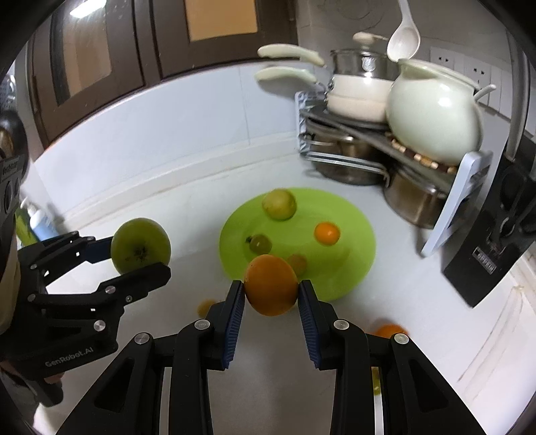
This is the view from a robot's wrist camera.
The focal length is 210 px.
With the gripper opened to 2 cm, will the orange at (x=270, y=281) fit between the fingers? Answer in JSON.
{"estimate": false}
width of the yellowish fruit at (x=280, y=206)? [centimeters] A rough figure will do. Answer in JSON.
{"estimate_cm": 5}
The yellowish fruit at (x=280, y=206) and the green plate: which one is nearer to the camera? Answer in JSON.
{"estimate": "green plate"}
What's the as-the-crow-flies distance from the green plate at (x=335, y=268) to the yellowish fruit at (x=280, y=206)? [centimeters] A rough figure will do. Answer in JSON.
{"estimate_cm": 12}
